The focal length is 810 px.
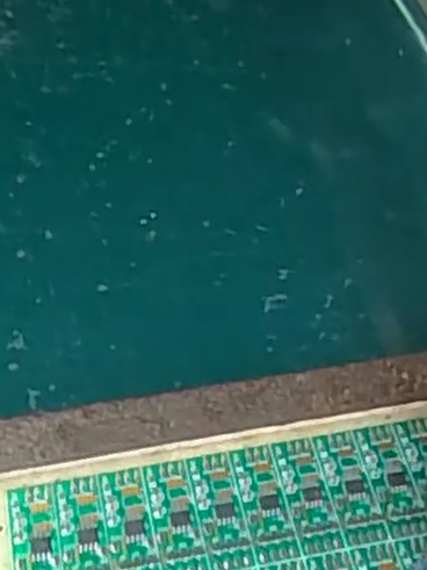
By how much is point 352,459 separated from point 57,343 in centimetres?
10.3

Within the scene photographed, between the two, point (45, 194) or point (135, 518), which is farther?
point (45, 194)

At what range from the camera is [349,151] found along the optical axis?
33.7cm

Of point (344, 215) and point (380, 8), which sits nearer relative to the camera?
point (344, 215)

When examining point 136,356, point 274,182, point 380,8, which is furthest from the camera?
point 380,8

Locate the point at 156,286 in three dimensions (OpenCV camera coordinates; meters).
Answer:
(-0.020, 0.000, 0.286)

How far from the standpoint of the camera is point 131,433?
21.3 cm

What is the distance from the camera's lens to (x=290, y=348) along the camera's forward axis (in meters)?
0.271

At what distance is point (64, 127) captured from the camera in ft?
1.112

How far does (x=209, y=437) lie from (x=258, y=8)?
260mm

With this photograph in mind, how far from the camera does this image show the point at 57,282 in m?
0.283

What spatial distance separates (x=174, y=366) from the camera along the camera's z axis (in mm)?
263

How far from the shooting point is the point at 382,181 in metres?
0.328

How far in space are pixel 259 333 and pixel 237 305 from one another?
14 millimetres

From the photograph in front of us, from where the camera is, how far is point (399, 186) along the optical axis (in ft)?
1.074

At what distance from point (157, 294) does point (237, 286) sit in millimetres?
29

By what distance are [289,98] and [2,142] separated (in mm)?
125

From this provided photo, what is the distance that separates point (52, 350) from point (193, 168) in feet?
0.338

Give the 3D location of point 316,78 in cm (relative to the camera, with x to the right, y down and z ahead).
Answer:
(4.6, -9.2, 37.1)

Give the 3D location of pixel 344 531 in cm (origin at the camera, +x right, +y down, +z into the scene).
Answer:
(3.4, 6.4, 21.0)

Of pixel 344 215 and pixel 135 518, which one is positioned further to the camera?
pixel 344 215

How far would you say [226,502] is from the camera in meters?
0.212

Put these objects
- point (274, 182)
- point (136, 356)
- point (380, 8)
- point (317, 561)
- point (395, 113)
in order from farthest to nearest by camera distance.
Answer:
point (380, 8) > point (395, 113) > point (274, 182) > point (136, 356) > point (317, 561)
